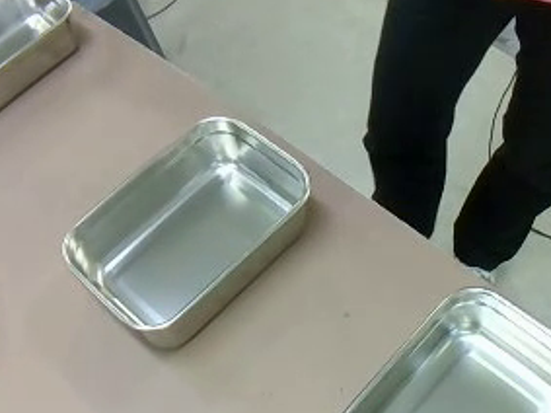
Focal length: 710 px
does pixel <324, 238> exceed 12 inches in distance from the camera
(Y/N)

Y.

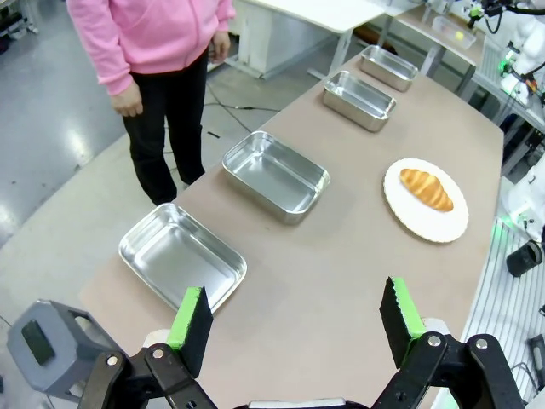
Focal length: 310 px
does pixel <400, 37> exceed 300 inches in distance from the camera
(Y/N)

N.

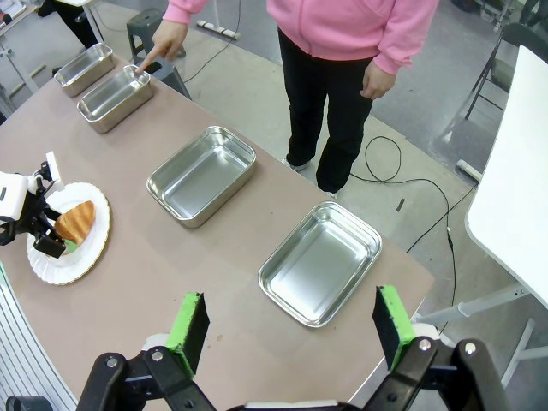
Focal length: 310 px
does pixel <151, 146> exceed 60 inches in distance from the camera
(Y/N)

N.

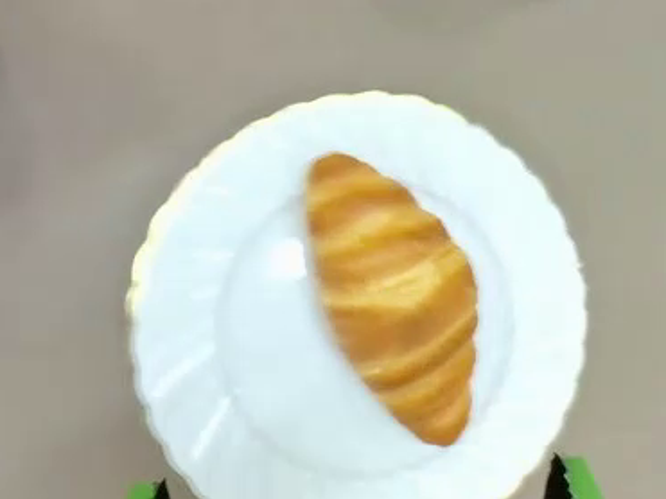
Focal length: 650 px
does pixel <582, 74> exceed 7 inches in distance from the camera
(Y/N)

Y.

